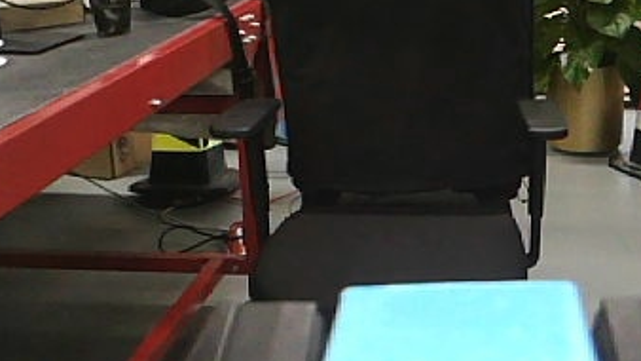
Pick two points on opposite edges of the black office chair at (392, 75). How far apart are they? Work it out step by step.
True size ~ 50.7 cm
Opposite edges: (280, 68), (532, 85)
Size in the image = sqrt((532 - 280)**2 + (85 - 68)**2) = 253 px
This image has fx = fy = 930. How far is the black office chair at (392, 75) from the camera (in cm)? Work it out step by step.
Distance from the camera = focal length * true size / size in the image = 930 * 50.7 / 253 = 186.4 cm
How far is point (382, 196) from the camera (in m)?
1.948
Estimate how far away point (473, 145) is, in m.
1.928
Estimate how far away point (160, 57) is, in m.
1.683
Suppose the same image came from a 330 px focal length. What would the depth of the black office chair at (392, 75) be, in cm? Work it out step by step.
Distance from the camera = focal length * true size / size in the image = 330 * 50.7 / 253 = 66.1 cm
